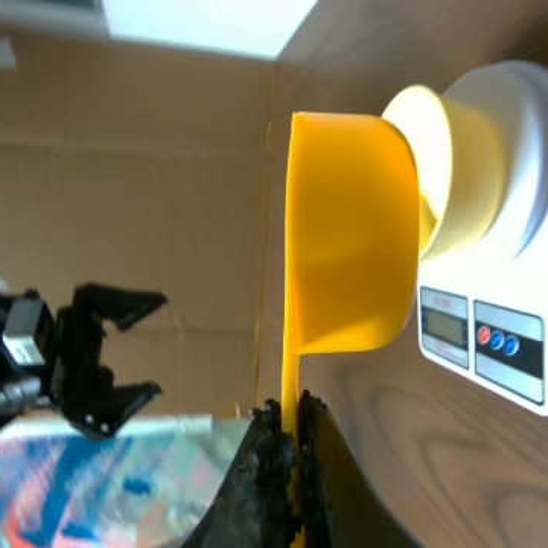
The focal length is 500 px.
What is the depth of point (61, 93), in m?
1.00
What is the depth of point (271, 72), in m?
1.09
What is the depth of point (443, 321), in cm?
39.2
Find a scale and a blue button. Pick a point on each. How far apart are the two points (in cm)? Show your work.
Scale: pixel (498, 283), depth ≈ 32.5 cm
Blue button: pixel (512, 344), depth ≈ 31.6 cm
Difference in the image plane ≈ 3.9 cm
Depth difference = 32.5 − 31.6 = 0.9 cm
Total distance = √(difference in the image plane² + depth difference²) = √(3.9² + 0.9²) = 4.0 cm
